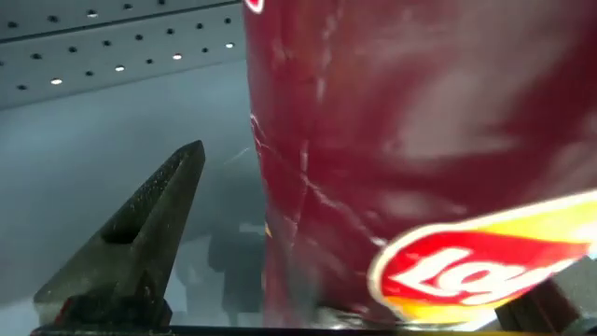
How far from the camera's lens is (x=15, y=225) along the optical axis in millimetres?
202

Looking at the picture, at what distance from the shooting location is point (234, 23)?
0.891 feet

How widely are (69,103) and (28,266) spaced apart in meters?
0.136

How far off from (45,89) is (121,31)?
82 millimetres

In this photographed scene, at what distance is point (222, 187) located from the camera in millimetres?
229

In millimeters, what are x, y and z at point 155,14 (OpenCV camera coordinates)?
(-115, -128, 244)

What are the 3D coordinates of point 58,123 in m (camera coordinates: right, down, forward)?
(-0.194, -0.040, 0.244)

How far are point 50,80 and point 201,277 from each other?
207 millimetres

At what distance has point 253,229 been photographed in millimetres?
212

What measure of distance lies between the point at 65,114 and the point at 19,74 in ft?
0.134

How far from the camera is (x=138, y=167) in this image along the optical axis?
9.07 inches

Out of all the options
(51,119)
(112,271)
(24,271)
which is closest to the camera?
(112,271)

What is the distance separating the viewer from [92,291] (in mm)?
66

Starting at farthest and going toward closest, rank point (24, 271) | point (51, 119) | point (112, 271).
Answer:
point (51, 119), point (24, 271), point (112, 271)

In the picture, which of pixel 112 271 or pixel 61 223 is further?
pixel 61 223

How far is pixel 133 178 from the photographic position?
0.226 meters

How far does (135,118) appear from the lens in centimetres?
25.4

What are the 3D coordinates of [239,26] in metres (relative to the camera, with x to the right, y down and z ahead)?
(-0.053, -0.133, 0.276)

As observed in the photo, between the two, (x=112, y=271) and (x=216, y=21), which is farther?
(x=216, y=21)

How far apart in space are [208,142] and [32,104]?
150 mm

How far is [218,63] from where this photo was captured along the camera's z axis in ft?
0.955
